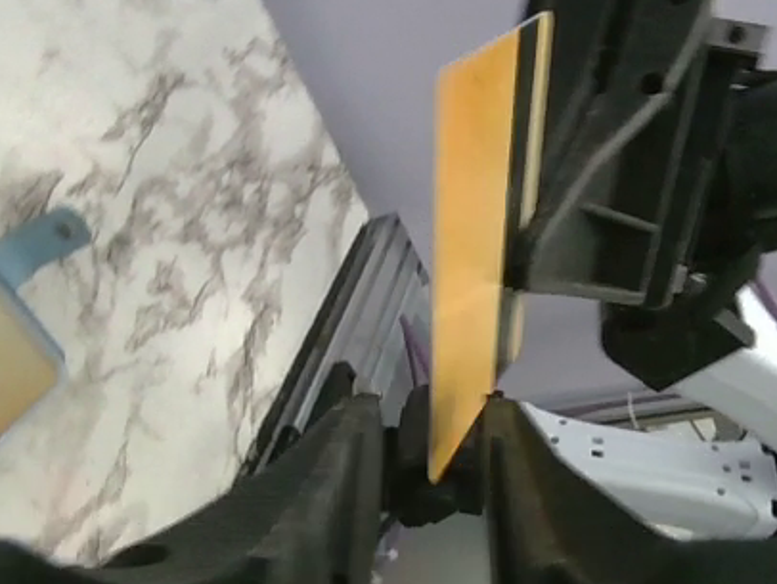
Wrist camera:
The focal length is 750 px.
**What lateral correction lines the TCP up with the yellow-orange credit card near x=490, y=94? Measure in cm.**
Right by 1.1 centimetres

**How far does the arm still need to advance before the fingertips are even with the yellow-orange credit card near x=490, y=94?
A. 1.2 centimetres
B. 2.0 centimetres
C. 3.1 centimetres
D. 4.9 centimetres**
C. 3.1 centimetres

